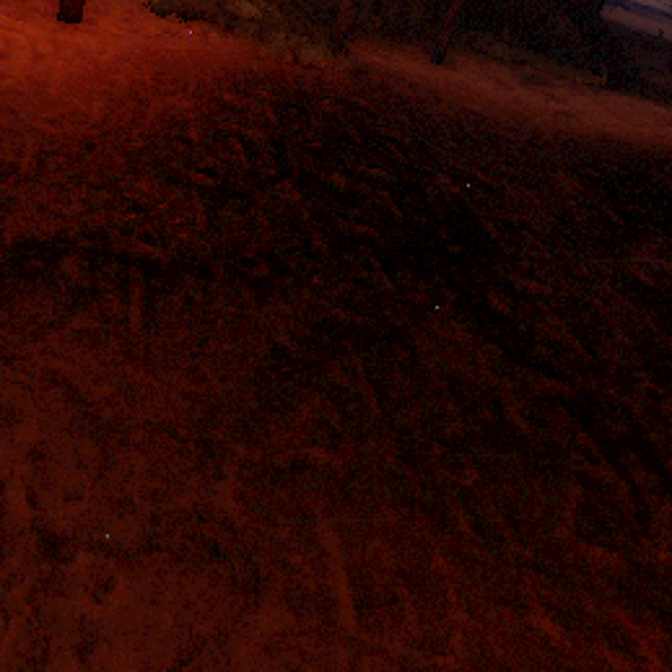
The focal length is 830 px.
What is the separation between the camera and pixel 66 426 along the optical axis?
9.10ft

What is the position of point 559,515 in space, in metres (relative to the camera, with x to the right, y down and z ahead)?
(0.77, 0.59, 3.21)

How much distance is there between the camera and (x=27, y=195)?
3.93 metres

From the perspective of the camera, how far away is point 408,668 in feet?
8.16

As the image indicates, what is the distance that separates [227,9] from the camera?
8521 millimetres

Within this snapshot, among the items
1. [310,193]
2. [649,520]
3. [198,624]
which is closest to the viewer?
[198,624]

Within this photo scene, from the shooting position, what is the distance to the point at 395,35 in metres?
9.90

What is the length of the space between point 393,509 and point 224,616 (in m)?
0.75

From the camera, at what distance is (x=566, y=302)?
4.75 m

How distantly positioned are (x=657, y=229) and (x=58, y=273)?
4471 mm

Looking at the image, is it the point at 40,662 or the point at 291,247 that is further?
the point at 291,247

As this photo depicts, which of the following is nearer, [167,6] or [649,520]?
[649,520]

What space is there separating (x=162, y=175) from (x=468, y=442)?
7.52 feet

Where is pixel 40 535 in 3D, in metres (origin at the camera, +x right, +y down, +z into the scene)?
(-0.84, 0.54, 2.42)

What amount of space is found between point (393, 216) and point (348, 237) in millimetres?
512

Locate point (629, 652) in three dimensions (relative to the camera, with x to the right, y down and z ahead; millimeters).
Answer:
(847, 890, 2788)

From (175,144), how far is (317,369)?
2237 mm

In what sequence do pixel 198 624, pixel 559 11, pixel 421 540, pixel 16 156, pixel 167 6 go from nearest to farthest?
pixel 198 624, pixel 421 540, pixel 16 156, pixel 167 6, pixel 559 11

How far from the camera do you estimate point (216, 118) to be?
5620mm

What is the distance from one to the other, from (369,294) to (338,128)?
8.09 ft

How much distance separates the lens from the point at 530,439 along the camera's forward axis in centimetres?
355

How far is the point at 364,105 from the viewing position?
690 cm
